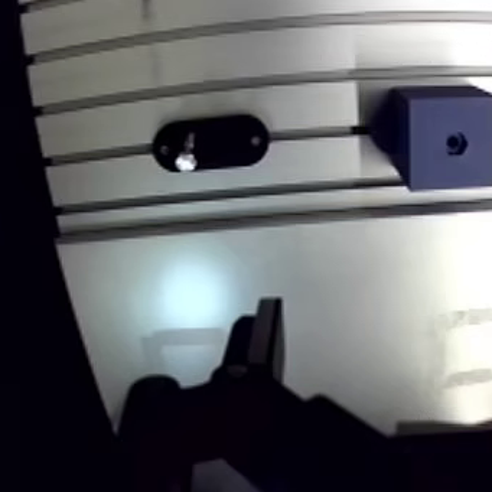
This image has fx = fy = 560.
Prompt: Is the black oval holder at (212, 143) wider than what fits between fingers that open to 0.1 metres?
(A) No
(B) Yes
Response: A

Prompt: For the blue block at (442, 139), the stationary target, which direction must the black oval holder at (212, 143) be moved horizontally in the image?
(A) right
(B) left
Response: A

